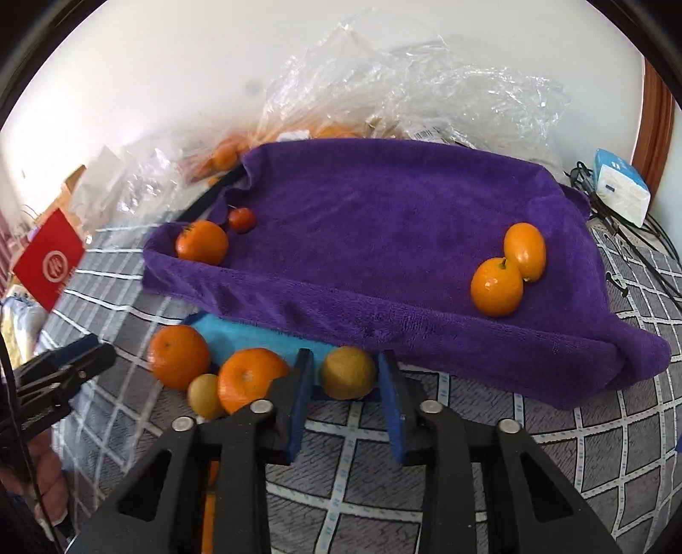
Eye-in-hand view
Input: Of pixel [203, 387] and pixel [198, 208], which lies nearer to the camera?
Output: pixel [203, 387]
Input: Range to pixel [484, 326]?
Output: about 10.0 centimeters
Input: From pixel [203, 387], how far is pixel [382, 359]?
Output: about 9.1 centimeters
Input: Compute the depth of pixel [165, 154] in camera coordinates.
Output: about 29.2 centimeters
Input: How far from the camera would you say pixel [344, 468] is?
Output: about 10.1 centimeters
Input: i need the depth for pixel [152, 332]
Output: about 16.3 centimeters
